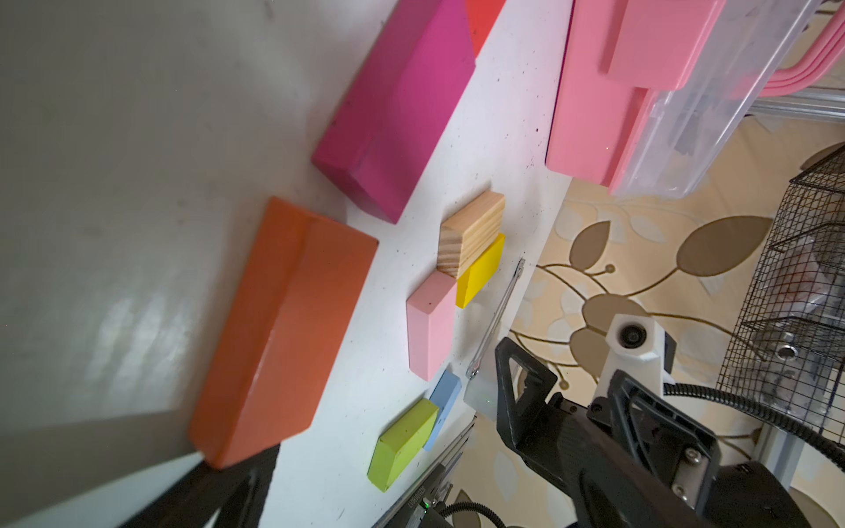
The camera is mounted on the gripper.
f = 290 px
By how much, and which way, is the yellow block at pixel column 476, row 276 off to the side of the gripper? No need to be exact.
Right by 4 centimeters.

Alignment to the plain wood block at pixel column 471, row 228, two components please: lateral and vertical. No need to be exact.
Right by 3 centimeters and up by 3 centimeters.

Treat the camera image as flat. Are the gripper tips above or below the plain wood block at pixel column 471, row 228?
Below.

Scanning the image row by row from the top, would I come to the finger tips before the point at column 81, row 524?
Yes.

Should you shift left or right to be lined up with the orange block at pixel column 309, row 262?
Left.

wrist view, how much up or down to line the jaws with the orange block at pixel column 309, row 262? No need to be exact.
Up by 6 centimeters.

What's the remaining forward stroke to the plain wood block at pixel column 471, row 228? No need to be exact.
8 centimeters.

